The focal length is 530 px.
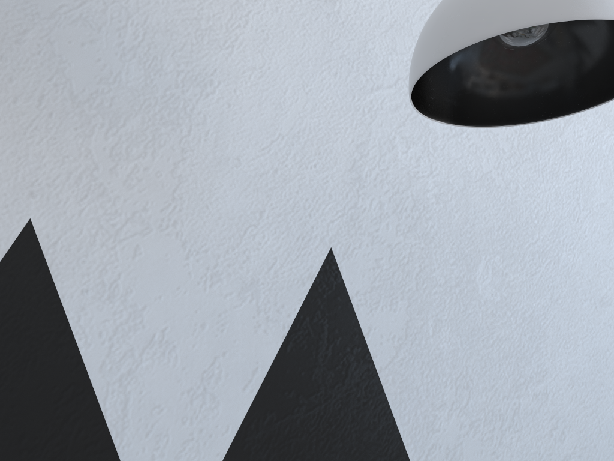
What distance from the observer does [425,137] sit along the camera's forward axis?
2.27 ft

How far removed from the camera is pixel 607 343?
2.44 ft

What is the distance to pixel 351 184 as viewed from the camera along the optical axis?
65 centimetres

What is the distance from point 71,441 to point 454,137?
569 mm

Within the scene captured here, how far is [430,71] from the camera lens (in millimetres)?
517

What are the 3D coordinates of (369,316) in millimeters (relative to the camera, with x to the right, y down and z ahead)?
(74, 96, 630)

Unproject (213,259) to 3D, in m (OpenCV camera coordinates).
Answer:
(-0.10, 0.03, 0.58)

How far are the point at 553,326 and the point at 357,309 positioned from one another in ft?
0.95

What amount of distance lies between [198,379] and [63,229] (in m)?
0.21

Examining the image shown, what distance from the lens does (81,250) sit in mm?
536

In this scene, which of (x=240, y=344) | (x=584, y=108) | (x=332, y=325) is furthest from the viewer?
(x=332, y=325)

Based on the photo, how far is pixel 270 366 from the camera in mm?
582

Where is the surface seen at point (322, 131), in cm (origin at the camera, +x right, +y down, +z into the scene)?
(2, -12, 64)

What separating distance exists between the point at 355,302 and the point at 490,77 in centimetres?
29

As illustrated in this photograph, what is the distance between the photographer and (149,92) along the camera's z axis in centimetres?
58

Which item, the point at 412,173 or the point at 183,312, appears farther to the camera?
the point at 412,173

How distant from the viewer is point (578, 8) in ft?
1.16

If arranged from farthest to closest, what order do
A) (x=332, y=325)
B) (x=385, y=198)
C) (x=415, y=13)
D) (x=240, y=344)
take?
(x=415, y=13), (x=385, y=198), (x=332, y=325), (x=240, y=344)

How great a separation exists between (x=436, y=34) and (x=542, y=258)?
1.41 ft

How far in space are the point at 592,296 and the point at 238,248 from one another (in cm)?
51

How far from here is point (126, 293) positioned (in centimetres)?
54

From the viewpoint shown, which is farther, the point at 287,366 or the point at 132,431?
the point at 287,366

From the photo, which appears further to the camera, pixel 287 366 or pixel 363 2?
pixel 363 2
